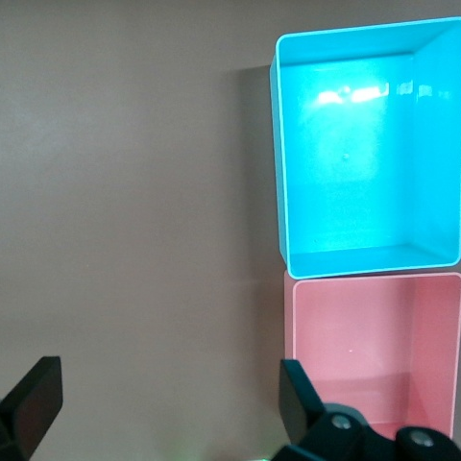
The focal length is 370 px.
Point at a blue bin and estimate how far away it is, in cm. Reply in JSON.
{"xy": [370, 100], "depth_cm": 57.1}
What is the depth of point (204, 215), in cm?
60.4
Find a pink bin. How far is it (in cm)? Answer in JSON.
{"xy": [374, 340], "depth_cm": 63.7}
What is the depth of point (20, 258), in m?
0.621
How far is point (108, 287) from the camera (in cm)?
62.7
